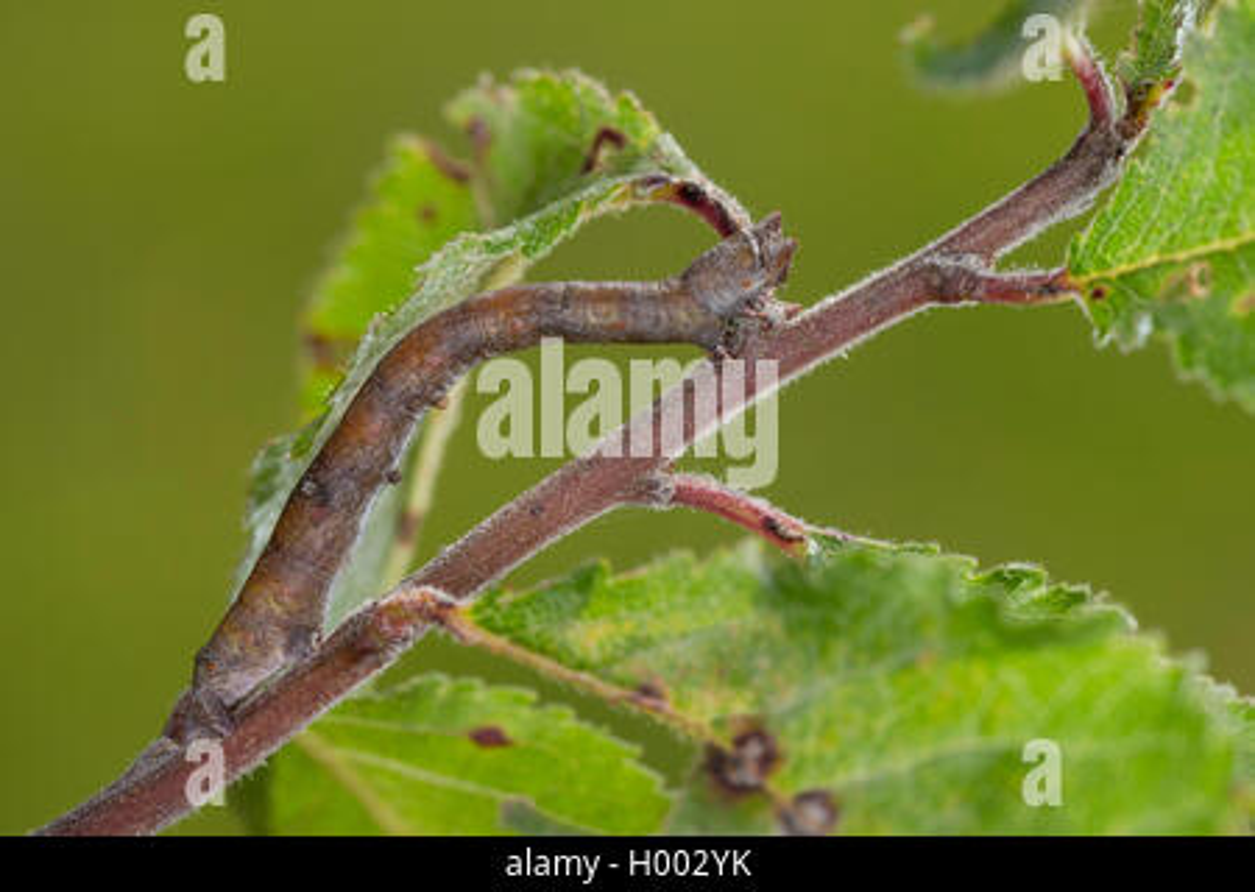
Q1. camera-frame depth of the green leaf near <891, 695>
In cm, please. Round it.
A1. About 10 centimeters

